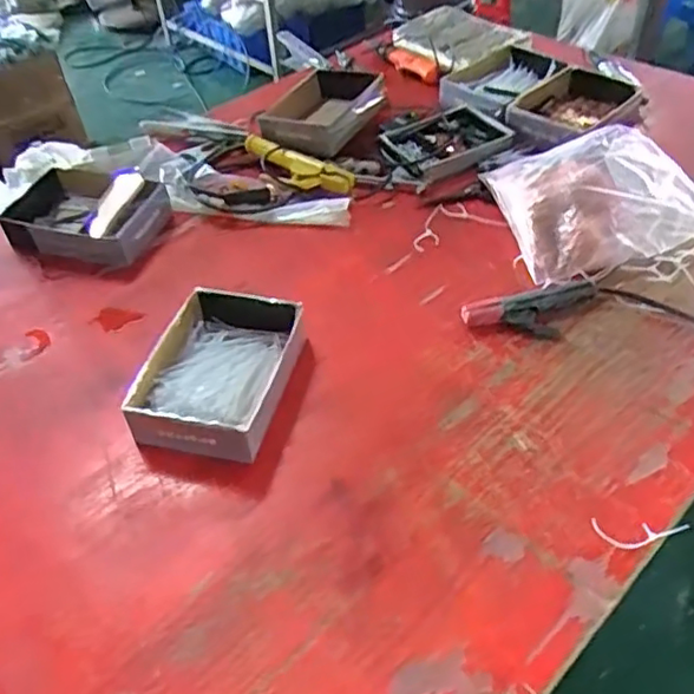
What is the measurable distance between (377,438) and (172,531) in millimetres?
283

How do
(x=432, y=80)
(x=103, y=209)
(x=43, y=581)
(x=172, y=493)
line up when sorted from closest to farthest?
(x=43, y=581) < (x=172, y=493) < (x=103, y=209) < (x=432, y=80)

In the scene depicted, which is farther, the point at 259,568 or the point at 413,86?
the point at 413,86

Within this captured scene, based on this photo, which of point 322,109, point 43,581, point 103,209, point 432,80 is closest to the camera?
point 43,581

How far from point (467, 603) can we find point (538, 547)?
0.109m

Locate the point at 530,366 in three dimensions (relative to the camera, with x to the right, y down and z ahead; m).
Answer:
(0.261, 0.028, 1.002)

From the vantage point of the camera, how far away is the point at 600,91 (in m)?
1.554

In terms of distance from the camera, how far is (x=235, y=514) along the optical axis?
859 mm

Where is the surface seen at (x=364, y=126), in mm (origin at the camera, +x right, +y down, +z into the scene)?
(36, -461, 1476)

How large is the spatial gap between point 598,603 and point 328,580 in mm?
292

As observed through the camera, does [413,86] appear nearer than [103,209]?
No

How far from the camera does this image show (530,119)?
1.432 metres

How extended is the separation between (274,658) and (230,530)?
16.3 centimetres

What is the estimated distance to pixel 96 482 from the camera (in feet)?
2.941

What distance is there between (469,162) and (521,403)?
1.945ft

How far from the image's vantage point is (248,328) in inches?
41.55

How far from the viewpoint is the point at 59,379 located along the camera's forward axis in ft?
3.416

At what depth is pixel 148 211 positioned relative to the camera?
1236 millimetres

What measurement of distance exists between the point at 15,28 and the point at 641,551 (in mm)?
2139

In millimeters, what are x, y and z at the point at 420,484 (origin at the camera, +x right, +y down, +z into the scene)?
(92, 171, 878)

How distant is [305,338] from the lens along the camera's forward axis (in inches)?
41.37

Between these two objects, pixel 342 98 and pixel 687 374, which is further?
pixel 342 98

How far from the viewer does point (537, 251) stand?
111.4 cm
